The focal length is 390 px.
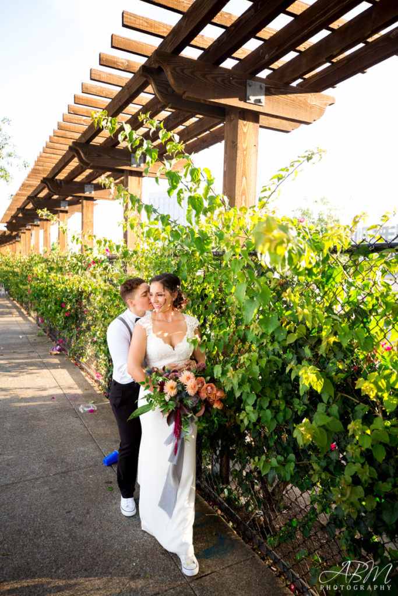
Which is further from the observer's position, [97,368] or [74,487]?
[97,368]

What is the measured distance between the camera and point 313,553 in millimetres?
2365

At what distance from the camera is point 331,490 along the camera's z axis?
1.72 m

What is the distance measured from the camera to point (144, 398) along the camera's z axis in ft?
8.06

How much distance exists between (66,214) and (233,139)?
10.2 m

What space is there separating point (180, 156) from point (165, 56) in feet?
5.03

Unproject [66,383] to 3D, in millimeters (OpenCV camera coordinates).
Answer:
(-1891, 1224, 5617)

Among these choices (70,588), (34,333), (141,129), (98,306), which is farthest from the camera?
(34,333)

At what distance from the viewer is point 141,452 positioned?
2578 millimetres

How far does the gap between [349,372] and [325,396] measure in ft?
0.55

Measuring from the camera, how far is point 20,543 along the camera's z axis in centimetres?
244

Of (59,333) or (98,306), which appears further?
(59,333)

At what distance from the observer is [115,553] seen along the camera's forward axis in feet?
7.79

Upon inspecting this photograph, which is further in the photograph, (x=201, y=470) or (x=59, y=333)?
(x=59, y=333)

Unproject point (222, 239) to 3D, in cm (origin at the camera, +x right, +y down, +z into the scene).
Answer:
(12, -30, 203)

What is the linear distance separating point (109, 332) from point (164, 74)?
98.8 inches

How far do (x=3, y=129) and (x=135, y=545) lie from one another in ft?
50.7

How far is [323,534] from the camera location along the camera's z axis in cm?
284

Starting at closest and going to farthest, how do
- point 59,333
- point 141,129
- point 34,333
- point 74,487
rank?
point 74,487 → point 141,129 → point 59,333 → point 34,333

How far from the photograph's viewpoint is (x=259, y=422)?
218 cm

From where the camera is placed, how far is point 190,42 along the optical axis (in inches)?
129

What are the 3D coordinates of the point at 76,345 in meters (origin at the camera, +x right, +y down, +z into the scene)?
(-2.05, 0.80, 6.61)

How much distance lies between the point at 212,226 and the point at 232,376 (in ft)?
3.06
